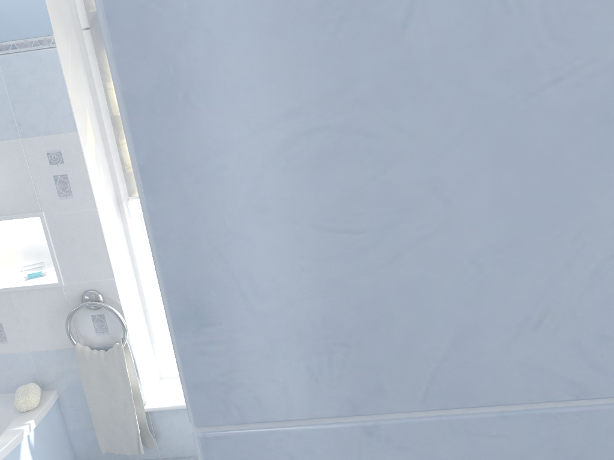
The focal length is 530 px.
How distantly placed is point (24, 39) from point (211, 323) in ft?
7.59

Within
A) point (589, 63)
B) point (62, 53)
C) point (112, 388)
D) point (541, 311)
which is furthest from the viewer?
point (112, 388)

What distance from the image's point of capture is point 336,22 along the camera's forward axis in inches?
7.4

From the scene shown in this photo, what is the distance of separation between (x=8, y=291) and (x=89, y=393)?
607 mm

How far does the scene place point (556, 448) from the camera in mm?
239

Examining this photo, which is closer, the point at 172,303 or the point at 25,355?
the point at 172,303

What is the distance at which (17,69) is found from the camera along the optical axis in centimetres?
215

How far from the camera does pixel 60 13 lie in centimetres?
217

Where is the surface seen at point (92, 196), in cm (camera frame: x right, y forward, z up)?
(-93, 230, 15)

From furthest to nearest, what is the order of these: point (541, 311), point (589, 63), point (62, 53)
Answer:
point (62, 53), point (541, 311), point (589, 63)

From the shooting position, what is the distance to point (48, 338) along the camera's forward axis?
8.29ft

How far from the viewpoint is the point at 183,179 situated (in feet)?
0.69

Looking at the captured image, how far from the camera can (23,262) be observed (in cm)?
262

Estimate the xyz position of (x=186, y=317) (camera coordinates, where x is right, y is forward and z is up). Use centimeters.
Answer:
(-5, 23, -4)

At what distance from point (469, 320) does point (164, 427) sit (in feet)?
8.93

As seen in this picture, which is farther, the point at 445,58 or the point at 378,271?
the point at 378,271

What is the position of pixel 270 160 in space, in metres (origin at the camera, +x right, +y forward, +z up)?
(-0.01, 0.21, 0.03)

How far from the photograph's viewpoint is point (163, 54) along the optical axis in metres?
0.20

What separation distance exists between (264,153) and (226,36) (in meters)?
0.04

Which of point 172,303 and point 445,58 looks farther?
point 172,303

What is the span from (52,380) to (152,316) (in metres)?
0.56

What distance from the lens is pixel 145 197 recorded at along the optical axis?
0.70ft

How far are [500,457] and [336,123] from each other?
17cm
